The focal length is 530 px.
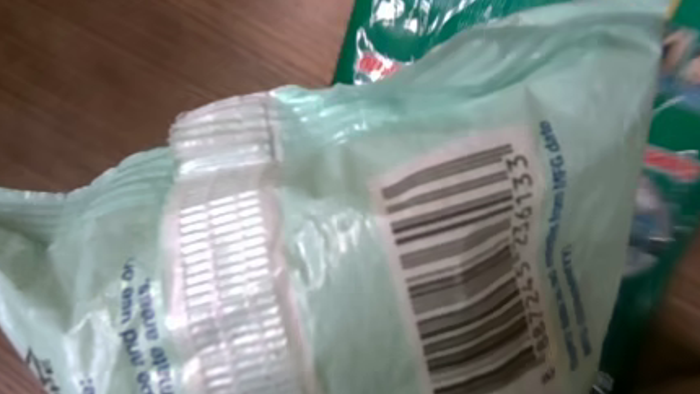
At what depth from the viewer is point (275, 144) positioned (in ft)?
0.25

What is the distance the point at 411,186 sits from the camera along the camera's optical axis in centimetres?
6.6

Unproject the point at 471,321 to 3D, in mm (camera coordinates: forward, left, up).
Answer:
(63, -15, -15)

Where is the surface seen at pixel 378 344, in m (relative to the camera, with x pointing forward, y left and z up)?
(0.063, -0.004, -0.018)

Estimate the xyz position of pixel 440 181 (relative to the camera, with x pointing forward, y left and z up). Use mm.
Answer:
(66, -11, 2)

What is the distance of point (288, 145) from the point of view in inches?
2.99

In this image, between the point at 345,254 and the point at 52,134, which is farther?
the point at 52,134

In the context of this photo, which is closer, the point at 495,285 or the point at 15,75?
the point at 495,285

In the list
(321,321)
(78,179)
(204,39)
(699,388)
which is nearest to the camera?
(321,321)

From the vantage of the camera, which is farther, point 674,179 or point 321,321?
point 674,179

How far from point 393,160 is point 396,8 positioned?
0.12 meters

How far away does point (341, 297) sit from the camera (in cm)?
6.4

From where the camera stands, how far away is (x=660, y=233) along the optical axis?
164 mm

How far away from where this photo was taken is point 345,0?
190 mm

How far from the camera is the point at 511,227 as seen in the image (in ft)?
0.22

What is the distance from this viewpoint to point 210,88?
210mm

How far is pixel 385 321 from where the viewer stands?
2.48 inches

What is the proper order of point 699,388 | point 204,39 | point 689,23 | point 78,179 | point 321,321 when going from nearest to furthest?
point 321,321 → point 689,23 → point 699,388 → point 204,39 → point 78,179

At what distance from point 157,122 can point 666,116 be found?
0.609ft

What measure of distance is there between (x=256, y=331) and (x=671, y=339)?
170 mm

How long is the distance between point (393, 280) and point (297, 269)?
0.039ft
